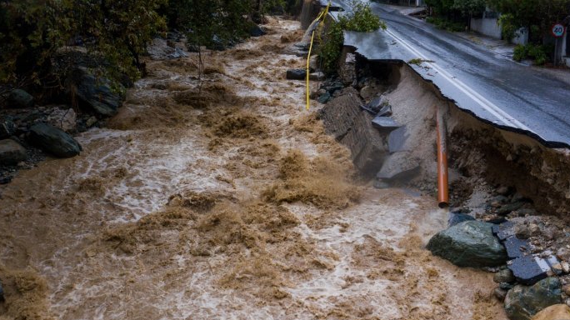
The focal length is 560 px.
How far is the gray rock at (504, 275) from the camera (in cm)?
847.3
